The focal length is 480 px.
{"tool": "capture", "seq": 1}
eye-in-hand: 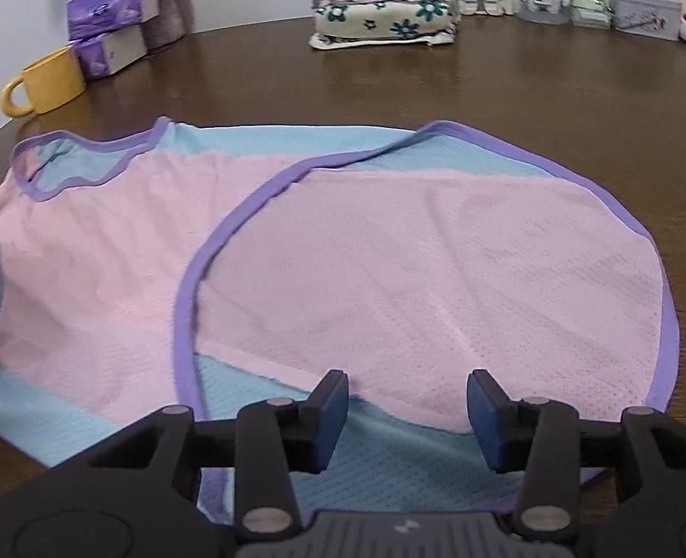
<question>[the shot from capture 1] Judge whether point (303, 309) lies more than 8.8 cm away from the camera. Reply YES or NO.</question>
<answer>YES</answer>
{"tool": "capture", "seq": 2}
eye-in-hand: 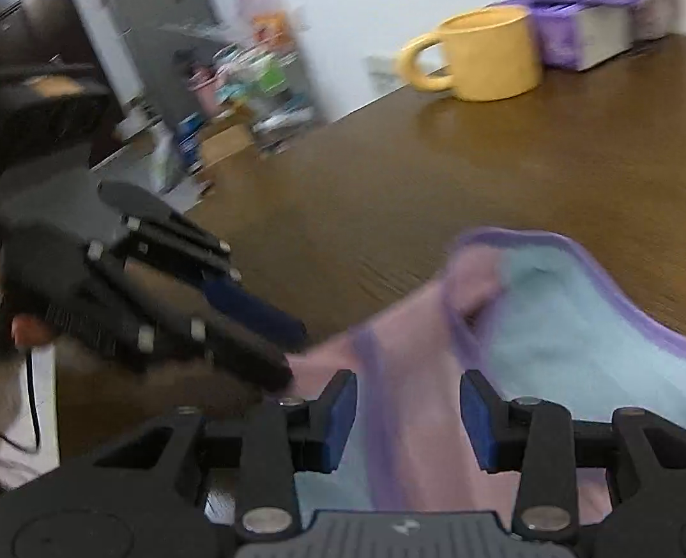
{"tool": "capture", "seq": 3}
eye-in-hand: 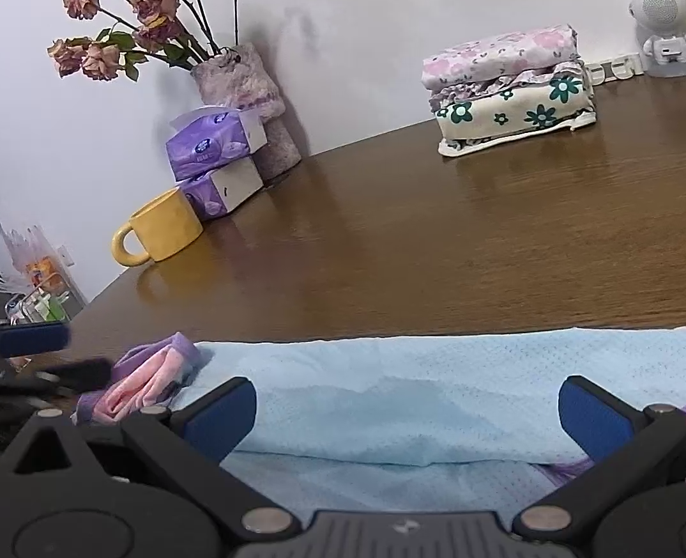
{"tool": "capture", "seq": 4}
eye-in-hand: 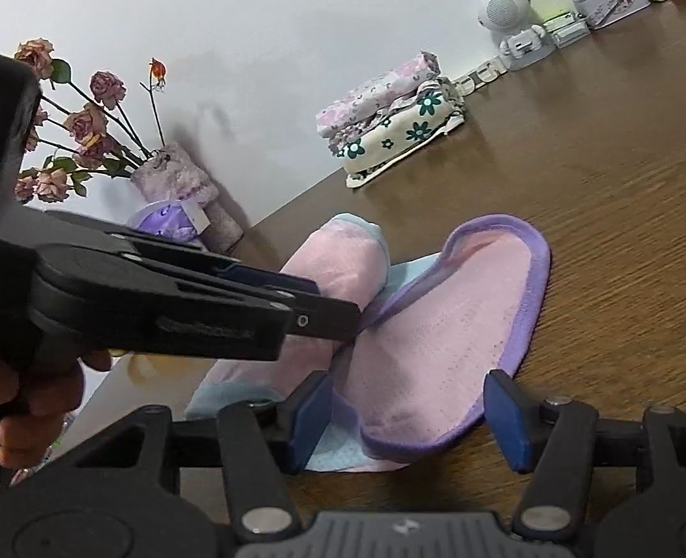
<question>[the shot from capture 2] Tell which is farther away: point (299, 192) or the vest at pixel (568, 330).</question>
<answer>point (299, 192)</answer>
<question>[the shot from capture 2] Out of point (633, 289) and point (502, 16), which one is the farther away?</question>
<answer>point (502, 16)</answer>
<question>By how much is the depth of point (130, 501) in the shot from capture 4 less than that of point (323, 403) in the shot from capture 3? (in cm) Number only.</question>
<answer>16.9</answer>
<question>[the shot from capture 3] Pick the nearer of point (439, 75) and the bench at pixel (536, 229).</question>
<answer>bench at pixel (536, 229)</answer>
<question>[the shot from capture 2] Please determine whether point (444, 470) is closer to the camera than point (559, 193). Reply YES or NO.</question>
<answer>YES</answer>
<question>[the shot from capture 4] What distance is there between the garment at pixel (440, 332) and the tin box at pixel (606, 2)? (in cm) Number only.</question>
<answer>61.6</answer>
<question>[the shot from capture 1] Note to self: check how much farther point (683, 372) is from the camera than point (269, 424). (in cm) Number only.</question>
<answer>6.8</answer>
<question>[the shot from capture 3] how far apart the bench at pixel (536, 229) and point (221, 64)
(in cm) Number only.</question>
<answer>63.0</answer>
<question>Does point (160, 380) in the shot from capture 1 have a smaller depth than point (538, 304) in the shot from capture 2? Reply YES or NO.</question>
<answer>YES</answer>
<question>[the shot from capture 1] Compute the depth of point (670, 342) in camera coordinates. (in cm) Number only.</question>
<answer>16.5</answer>
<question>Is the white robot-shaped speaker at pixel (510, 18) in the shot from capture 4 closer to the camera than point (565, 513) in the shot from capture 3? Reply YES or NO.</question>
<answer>NO</answer>
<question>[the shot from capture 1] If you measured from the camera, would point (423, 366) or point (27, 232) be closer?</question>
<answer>point (423, 366)</answer>
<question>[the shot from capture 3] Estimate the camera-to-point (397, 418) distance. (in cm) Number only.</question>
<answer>19.6</answer>
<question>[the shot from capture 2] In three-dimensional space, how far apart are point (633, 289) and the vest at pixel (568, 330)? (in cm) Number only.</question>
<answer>4.7</answer>
